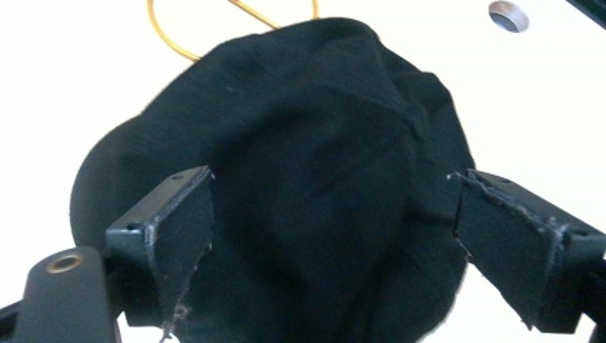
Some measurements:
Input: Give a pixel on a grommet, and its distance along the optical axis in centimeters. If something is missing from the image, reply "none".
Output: (509,16), 35.1 cm
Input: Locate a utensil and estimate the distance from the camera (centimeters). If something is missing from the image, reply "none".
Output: none
